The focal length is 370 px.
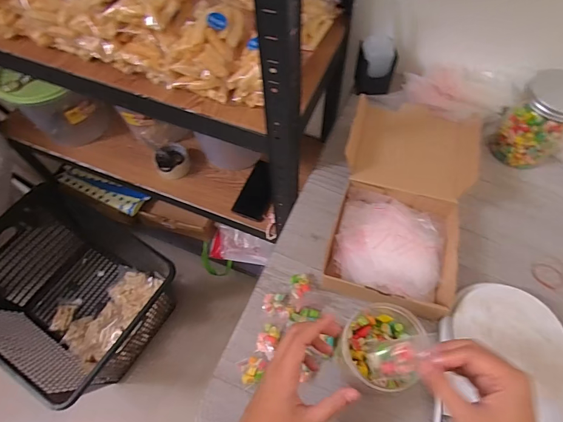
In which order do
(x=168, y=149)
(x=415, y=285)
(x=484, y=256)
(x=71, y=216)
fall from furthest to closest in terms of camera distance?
(x=71, y=216) > (x=168, y=149) > (x=484, y=256) > (x=415, y=285)

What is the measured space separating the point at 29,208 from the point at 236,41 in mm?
1123

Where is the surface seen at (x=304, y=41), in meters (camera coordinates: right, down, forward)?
(0.039, -0.281, 0.611)

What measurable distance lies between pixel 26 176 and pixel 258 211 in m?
0.868

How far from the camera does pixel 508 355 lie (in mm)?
447

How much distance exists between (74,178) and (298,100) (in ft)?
3.884

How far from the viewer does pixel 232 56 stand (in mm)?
549

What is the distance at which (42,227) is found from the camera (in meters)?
1.338

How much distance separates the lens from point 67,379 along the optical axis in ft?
3.540

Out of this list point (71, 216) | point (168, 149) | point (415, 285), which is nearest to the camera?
point (415, 285)

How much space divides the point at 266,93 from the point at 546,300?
478mm

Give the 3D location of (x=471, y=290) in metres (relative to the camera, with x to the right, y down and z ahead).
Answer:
(0.252, 0.106, 0.489)

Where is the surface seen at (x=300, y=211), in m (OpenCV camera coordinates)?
(0.031, 0.001, 0.598)

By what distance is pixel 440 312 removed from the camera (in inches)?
17.85

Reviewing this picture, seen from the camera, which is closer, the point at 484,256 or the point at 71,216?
the point at 484,256

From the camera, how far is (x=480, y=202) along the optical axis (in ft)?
1.944

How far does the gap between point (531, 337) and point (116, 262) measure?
1.383m

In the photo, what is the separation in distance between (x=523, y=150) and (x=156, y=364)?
1.282 m

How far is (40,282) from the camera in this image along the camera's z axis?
138.4 centimetres

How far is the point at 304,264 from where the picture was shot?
1.815 feet

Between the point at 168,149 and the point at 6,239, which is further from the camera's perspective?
the point at 6,239

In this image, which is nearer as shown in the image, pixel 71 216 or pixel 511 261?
pixel 511 261

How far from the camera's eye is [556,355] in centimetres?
44.7
